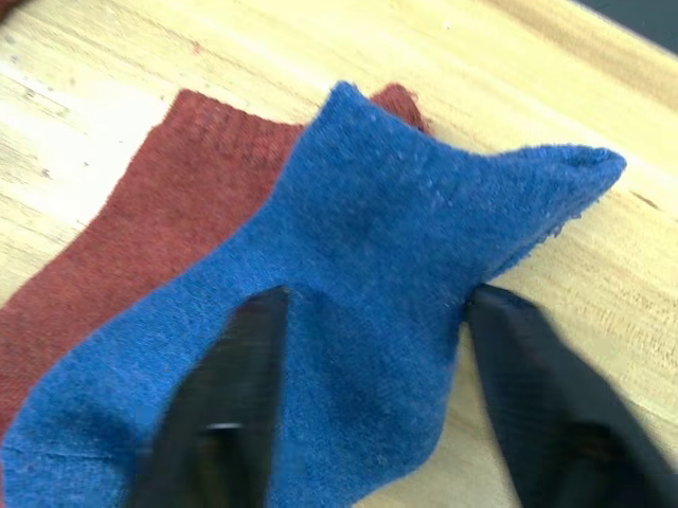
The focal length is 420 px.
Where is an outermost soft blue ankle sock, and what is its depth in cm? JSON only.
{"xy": [385, 222], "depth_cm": 9.2}
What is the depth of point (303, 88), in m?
0.122
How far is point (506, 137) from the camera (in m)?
0.126
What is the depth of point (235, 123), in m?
0.119
